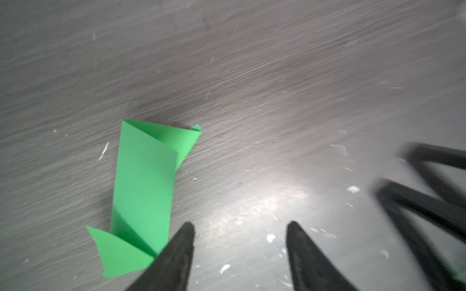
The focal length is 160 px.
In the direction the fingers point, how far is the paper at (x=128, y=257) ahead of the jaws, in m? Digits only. 0.041
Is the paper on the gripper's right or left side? left
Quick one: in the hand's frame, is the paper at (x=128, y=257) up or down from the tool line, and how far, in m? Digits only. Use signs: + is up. -0.093
